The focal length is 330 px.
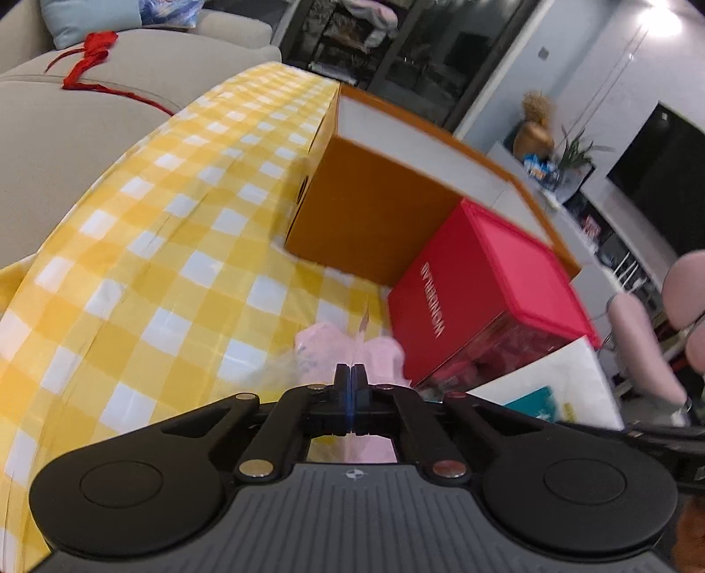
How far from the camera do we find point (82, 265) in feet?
0.595

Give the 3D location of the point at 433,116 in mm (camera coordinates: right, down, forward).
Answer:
(718, -1591, 2590)

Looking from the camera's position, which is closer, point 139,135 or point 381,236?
point 381,236

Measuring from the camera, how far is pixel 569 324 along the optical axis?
0.626ft

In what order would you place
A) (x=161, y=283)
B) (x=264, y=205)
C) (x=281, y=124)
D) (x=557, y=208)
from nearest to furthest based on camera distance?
(x=161, y=283), (x=264, y=205), (x=281, y=124), (x=557, y=208)

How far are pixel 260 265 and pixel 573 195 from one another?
2.306m

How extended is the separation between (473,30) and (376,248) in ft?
9.445

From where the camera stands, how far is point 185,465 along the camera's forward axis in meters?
0.053

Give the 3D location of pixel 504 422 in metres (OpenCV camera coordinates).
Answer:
(0.043, 0.037, 0.082)

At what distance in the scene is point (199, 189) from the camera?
0.289 m

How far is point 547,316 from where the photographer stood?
0.180 m

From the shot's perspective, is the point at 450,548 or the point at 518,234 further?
the point at 518,234

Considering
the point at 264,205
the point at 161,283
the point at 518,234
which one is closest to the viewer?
the point at 161,283

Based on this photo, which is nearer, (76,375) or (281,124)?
(76,375)

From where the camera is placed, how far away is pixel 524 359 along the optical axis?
0.203 m

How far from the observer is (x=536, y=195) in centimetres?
185.8

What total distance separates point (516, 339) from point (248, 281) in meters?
0.194

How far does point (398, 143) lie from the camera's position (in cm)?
41.0

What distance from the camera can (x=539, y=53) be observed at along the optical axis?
1.854m

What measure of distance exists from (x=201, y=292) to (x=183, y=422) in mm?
164

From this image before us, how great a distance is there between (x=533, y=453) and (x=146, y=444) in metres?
0.084

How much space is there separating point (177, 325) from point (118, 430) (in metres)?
0.083

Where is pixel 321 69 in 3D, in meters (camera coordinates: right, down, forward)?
(-0.245, -1.705, 2.072)
